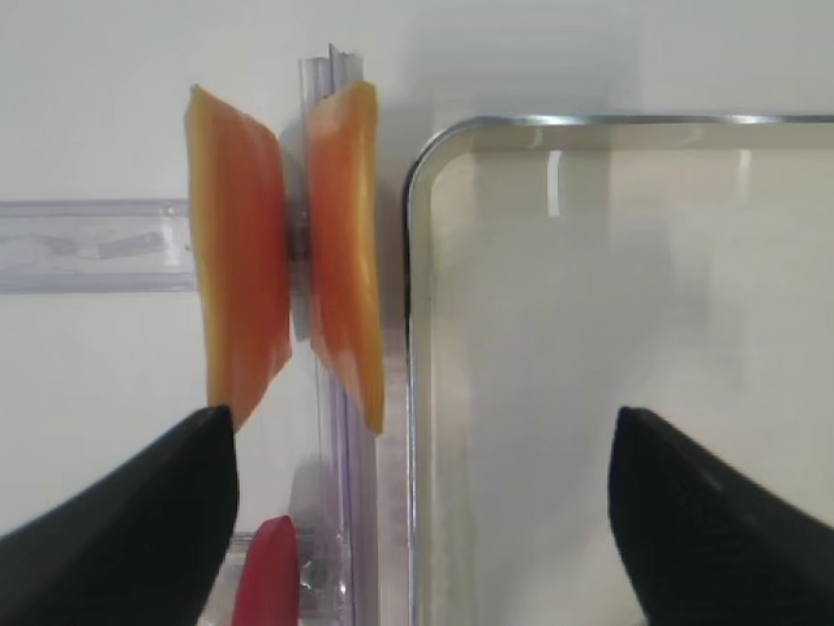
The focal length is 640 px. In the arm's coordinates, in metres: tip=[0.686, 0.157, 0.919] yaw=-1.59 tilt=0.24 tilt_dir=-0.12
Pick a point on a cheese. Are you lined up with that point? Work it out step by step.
Cheese: at (237, 274)
Spot straight below the gripper: (409, 310)
Error right in the image ≈ -0.044 m
Error up in the image ≈ 0.025 m
Image right, in the arm's axes = (cos(yaw), sin(yaw)) = (cos(-1.59), sin(-1.59)) = (-0.019, -1.000)
Image up, in the arm's axes = (-sin(yaw), cos(yaw)) = (1.000, -0.019)
Move = error right × image right + error up × image up = -0.044 × (-0.019, -1.000) + 0.025 × (1.000, -0.019) = (0.026, 0.044) m
Goal = tip + move = (0.686, 0.157) + (0.026, 0.044) = (0.712, 0.201) m
Distance to move = √(0.026² + 0.044²) = 0.051 m
Lined up (within 0.02 m)? 0.051 ≥ 0.02, so no
